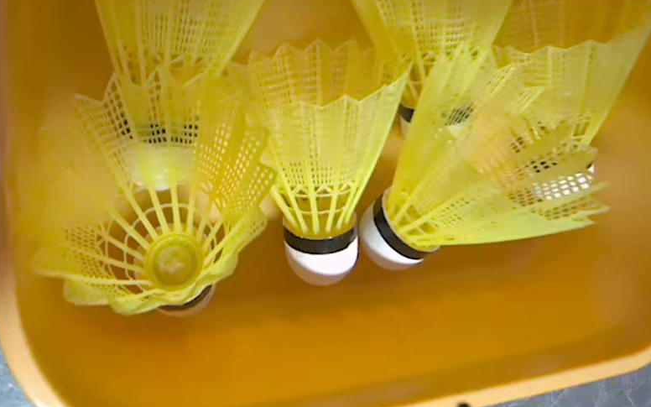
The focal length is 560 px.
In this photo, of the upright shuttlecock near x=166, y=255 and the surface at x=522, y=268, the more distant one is the surface at x=522, y=268.
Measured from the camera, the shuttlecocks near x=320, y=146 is 0.170 m away.
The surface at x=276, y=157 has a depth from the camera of 0.171 m.
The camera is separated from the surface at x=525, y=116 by 0.223 m.
